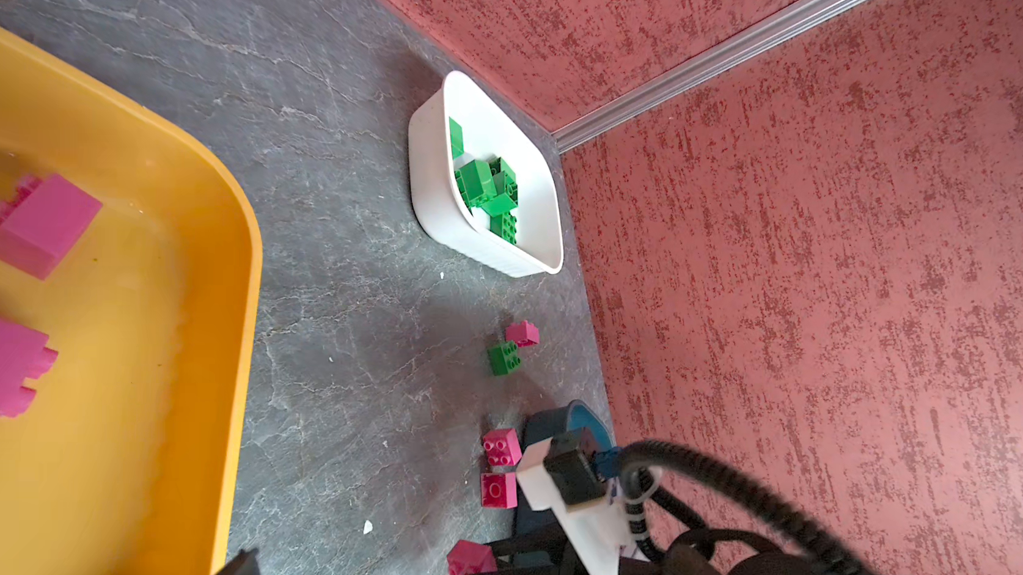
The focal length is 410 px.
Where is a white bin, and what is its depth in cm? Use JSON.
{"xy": [458, 228], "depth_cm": 40.4}
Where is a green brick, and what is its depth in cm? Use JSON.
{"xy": [503, 355], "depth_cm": 48.2}
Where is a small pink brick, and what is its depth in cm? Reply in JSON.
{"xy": [2, 355], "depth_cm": 15.4}
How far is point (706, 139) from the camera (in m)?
0.739
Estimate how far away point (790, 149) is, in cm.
67.2
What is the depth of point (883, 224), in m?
0.615
